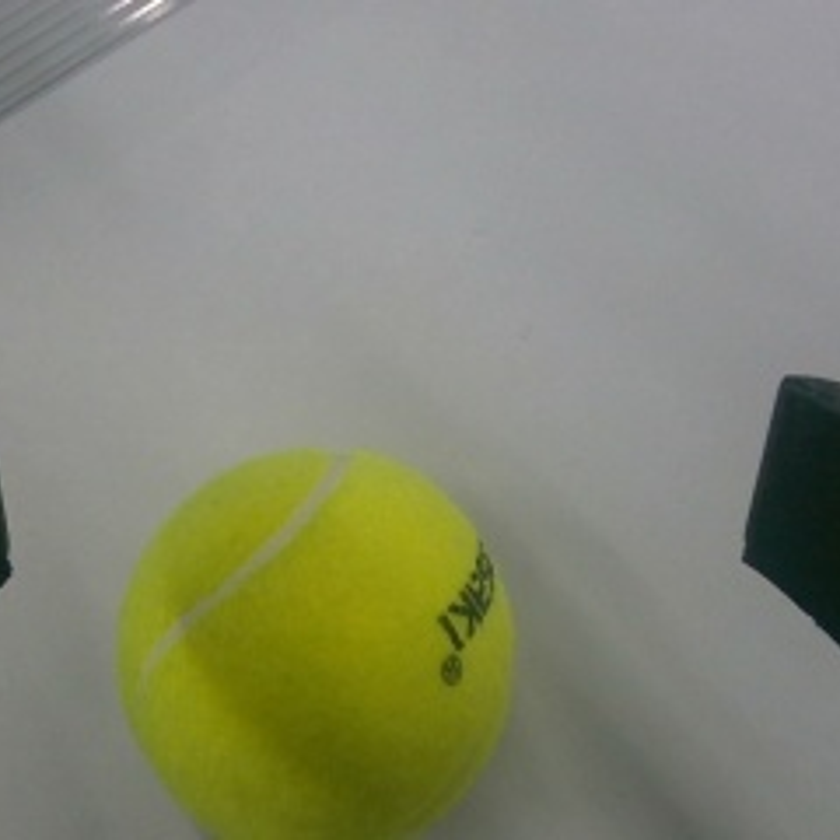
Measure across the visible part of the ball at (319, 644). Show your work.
Physical size ≈ 6.1 cm
Edge pixels: (117, 644), (512, 644)
Size in the image = 512 − 117 = 395 px
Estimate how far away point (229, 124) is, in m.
0.239
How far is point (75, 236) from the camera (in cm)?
23.2
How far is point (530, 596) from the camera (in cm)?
15.9
